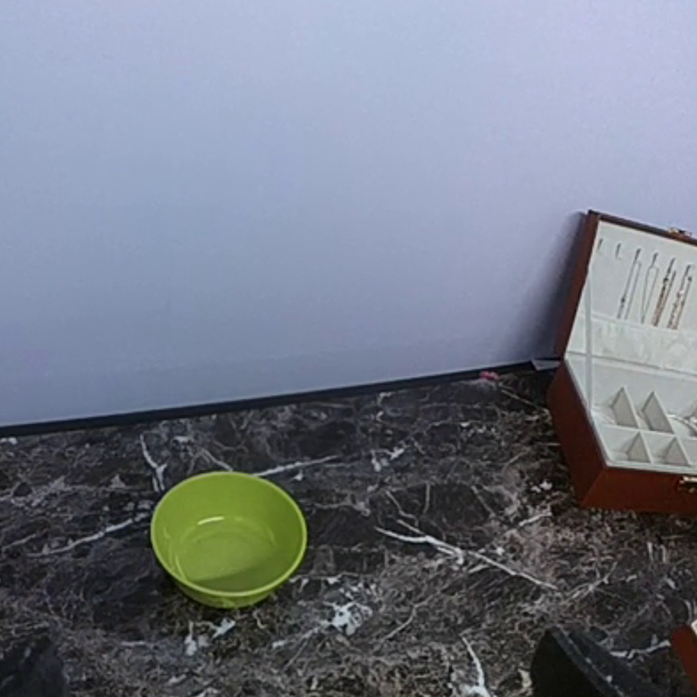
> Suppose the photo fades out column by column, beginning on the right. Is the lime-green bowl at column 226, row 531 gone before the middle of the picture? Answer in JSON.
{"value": "no"}
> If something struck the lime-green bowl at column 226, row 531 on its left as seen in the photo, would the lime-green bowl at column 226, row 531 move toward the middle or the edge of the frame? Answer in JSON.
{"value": "the middle"}
